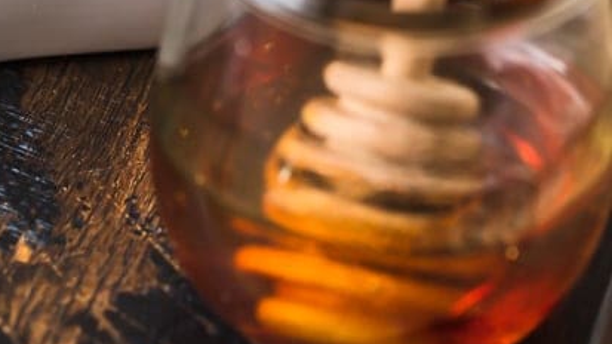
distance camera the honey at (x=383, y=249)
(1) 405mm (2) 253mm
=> 1
